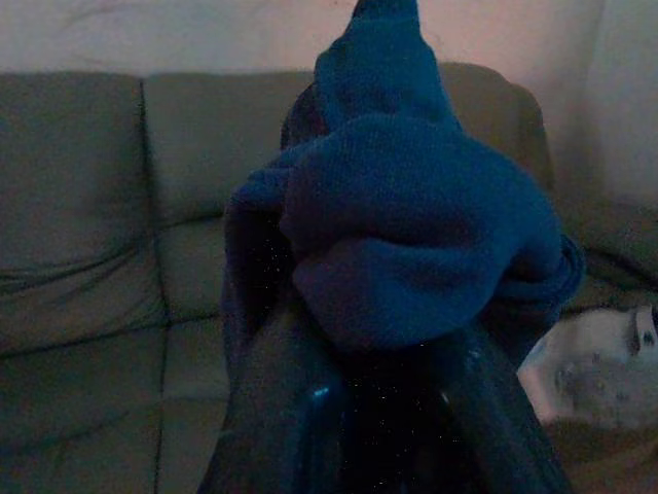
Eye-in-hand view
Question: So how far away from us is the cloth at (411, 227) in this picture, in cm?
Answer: 6.0 cm

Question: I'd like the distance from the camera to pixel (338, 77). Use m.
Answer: 0.093 m

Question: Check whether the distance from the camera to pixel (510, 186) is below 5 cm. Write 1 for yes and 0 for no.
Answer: 0

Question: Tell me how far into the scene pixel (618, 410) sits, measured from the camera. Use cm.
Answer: 22.7 cm

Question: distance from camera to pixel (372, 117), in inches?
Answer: 2.6 in

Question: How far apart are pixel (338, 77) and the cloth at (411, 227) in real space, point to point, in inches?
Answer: 1.9 in

